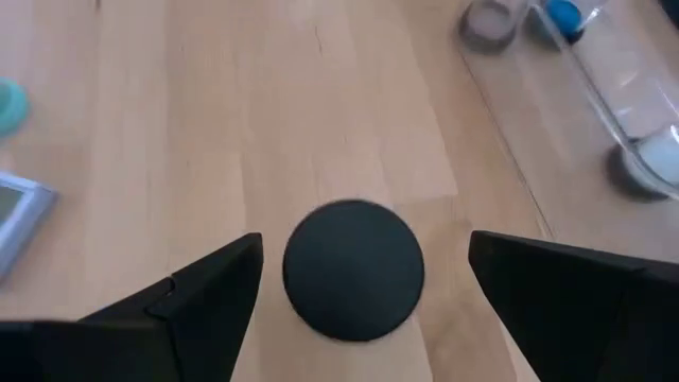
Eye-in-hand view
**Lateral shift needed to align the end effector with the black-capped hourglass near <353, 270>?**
left: 0.6 centimetres

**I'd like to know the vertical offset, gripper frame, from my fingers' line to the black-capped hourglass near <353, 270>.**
down: 0.7 centimetres

